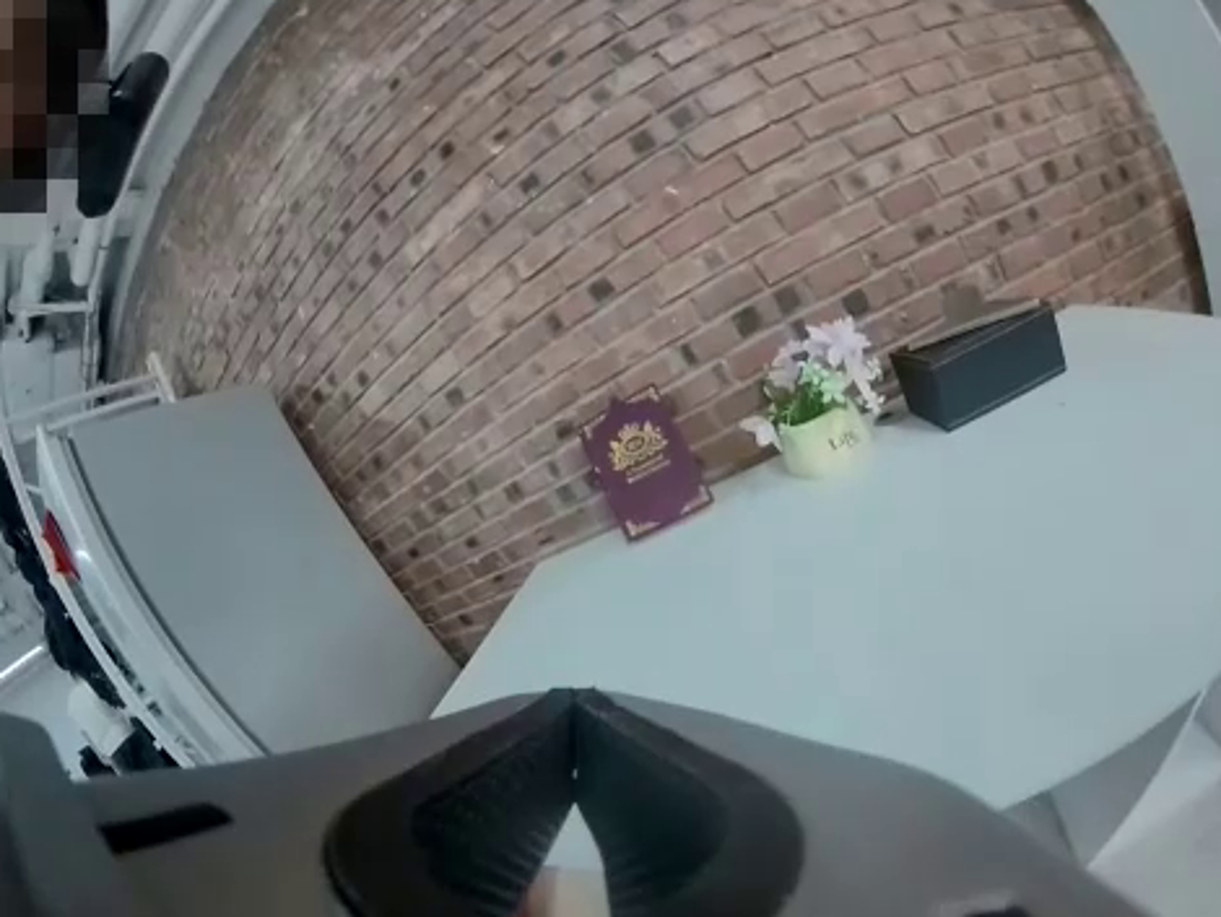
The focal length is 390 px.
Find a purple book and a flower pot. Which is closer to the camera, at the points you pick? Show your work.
Purple book: at (648, 468), depth: about 62.4 cm
Flower pot: at (819, 448), depth: about 46.8 cm
Comparison: 46.8 < 62.4
Closer: flower pot
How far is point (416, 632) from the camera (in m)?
0.944
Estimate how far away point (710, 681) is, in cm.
30.8
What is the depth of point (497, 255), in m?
0.647
